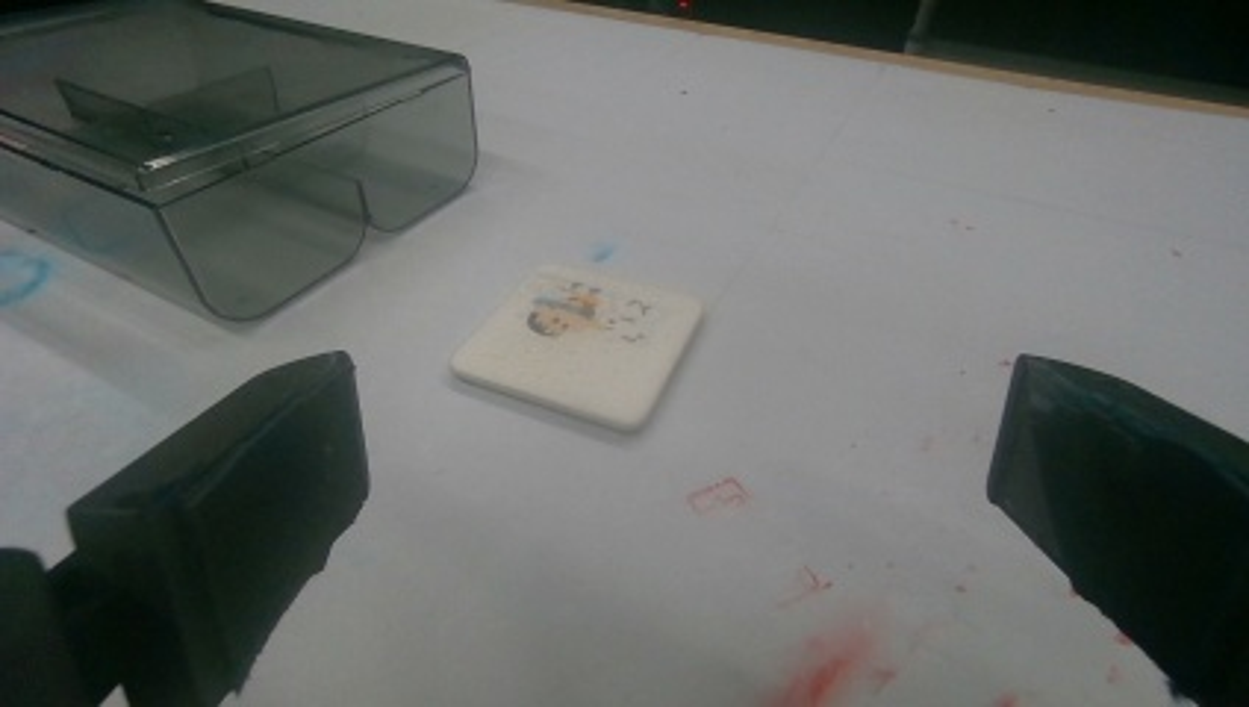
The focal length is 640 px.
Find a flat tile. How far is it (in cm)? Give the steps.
Position in the image: (575, 343)
Edge pixels: (498, 311), (671, 369)
Size in pixels = sqrt((671 - 498)^2 + (369 - 311)^2) = 182 px
True size ≈ 5.6 cm
Distance = focal length * true size / size in pixels = 640 * 5.6 / 182 = 19.7 cm
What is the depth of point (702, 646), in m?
0.121
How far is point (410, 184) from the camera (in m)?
0.229
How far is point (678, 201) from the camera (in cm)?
25.4
